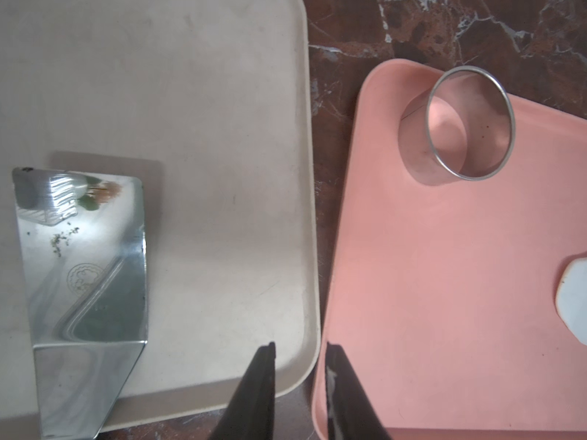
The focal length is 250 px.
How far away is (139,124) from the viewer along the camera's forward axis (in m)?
0.158

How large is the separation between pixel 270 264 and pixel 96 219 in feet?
0.346

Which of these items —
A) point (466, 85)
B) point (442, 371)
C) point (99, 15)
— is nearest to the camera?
point (99, 15)

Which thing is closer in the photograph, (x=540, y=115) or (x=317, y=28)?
(x=317, y=28)

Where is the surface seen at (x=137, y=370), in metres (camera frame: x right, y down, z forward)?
(-0.100, 0.091, 0.162)

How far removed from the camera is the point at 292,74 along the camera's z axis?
0.172 metres

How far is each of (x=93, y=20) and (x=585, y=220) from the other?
41.5 cm

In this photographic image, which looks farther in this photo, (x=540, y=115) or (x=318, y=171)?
(x=540, y=115)

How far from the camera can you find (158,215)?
0.530ft

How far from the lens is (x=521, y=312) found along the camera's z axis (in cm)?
21.2

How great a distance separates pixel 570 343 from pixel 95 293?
15.26 inches

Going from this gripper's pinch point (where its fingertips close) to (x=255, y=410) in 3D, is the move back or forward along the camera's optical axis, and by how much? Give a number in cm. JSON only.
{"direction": "back", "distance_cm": 3.0}

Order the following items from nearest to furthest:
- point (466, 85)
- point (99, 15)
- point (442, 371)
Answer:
1. point (99, 15)
2. point (466, 85)
3. point (442, 371)

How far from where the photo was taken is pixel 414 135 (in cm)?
17.1

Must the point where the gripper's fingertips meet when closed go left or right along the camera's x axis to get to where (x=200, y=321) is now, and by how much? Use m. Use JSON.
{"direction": "left", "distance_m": 0.064}

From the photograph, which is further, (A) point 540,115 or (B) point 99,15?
(A) point 540,115

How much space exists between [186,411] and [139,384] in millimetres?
36

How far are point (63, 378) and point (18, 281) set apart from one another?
60 millimetres

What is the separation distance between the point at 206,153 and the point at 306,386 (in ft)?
0.561

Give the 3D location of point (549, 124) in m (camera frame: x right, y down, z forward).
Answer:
(0.226, -0.079, 0.212)

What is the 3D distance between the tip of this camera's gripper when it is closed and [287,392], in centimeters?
9.1

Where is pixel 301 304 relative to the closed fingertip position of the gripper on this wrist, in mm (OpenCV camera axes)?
(3, 7, 82)

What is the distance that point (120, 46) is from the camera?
0.510ft

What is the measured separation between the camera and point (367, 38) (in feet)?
0.611

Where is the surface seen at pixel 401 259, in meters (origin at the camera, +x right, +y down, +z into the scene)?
(0.084, 0.028, 0.190)

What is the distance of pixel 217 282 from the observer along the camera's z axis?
16.8 cm

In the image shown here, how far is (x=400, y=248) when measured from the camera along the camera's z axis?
0.190m
